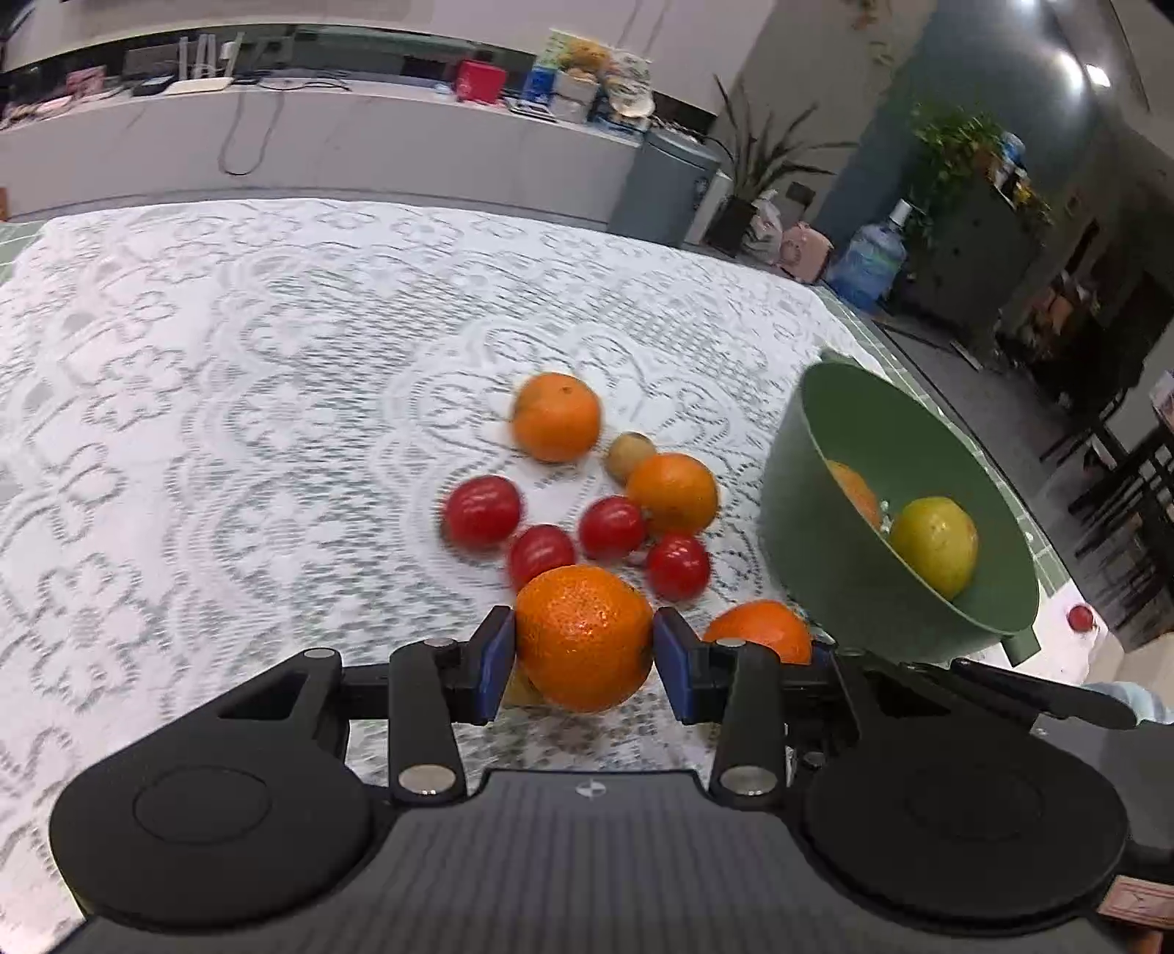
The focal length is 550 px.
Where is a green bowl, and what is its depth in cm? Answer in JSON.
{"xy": [829, 558], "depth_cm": 23.5}
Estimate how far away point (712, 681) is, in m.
0.104
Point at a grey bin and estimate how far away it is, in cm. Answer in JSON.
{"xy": [670, 177], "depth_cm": 144.7}
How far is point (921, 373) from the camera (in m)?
2.115
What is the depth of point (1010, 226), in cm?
221.7
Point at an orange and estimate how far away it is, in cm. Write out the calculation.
Location: (556, 415)
Edge pixels: (511, 417), (601, 417)
Size in pixels = 601 - 511 = 90 px
Physical size ≈ 4.4 cm
Distance from the camera = focal length × physical size / size in pixels = 550 × 4.4 / 90 = 26.9 cm
